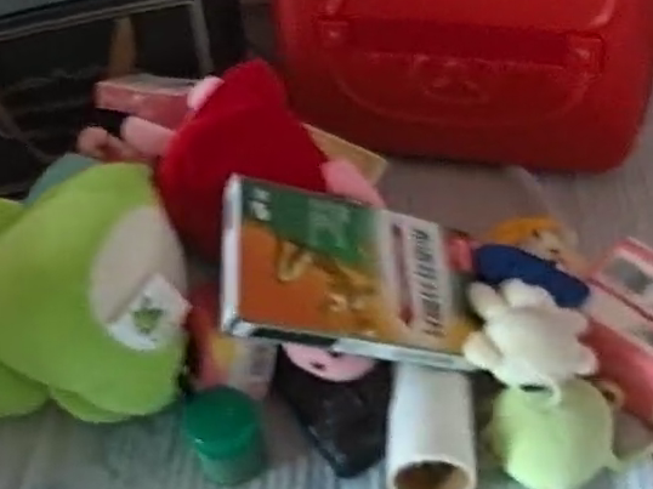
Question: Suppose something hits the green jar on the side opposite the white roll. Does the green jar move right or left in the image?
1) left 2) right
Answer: 2) right

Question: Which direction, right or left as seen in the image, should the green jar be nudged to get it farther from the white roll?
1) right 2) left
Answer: 2) left

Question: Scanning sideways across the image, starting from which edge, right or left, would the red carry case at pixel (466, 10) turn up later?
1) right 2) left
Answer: 2) left

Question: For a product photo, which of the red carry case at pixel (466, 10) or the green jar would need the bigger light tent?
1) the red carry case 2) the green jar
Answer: 1) the red carry case

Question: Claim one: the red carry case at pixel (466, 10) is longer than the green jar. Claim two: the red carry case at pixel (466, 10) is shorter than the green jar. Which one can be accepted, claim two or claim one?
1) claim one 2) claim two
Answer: 1) claim one

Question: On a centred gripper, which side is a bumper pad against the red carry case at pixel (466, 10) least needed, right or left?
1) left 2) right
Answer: 1) left

